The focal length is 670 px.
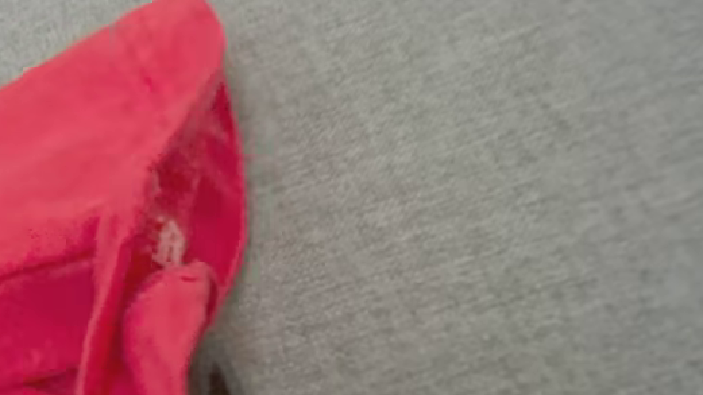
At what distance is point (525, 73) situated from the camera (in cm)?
13.0

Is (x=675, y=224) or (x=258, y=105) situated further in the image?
(x=258, y=105)

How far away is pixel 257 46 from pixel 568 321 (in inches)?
3.25

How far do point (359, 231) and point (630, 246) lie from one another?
0.127ft

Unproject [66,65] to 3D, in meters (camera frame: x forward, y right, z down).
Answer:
(0.141, -0.060, -0.029)

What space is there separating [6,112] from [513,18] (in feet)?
0.333

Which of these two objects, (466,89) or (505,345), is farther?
(466,89)

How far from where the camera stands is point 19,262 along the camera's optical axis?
0.097m

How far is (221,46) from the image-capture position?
14.0 centimetres

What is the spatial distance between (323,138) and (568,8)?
0.050 meters

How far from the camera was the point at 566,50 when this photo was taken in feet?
0.434

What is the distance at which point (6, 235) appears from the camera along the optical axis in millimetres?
102

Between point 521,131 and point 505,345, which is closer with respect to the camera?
point 505,345

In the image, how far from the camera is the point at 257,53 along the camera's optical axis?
0.468 ft

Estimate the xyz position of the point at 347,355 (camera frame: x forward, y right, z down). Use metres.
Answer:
(0.099, 0.000, 0.023)

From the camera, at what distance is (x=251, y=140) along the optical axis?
12.8cm

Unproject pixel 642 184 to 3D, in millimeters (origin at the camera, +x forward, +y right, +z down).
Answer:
(112, 43, -1)

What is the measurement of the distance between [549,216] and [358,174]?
3.1cm

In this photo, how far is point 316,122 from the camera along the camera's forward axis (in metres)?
0.129

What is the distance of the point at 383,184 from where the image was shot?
0.388ft

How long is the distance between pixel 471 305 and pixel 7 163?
91 mm
